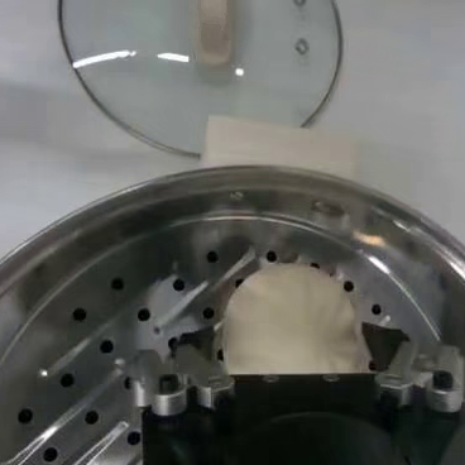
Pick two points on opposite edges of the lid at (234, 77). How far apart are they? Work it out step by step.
Physical size: about 25.8 cm
Opposite edges: (78, 77), (335, 77)
Size in the image = 335 - 78 = 257 px
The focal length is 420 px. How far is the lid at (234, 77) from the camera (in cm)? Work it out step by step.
Depth = focal length * physical size / size in the image = 420 * 25.8 / 257 = 42.2 cm
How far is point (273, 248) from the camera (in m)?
0.250
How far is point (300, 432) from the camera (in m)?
0.132
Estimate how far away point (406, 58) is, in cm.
46.9
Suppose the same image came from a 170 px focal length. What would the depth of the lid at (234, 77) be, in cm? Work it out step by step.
Depth = focal length * physical size / size in the image = 170 * 25.8 / 257 = 17.1 cm
